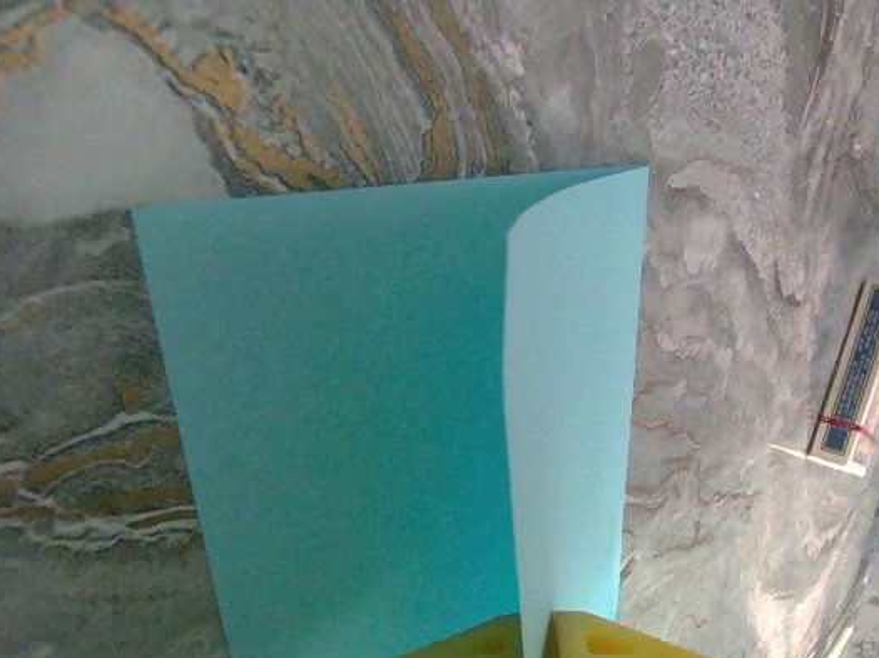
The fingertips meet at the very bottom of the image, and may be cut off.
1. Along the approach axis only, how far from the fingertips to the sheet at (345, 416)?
0.6 centimetres
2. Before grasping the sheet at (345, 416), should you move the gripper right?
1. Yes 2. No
2
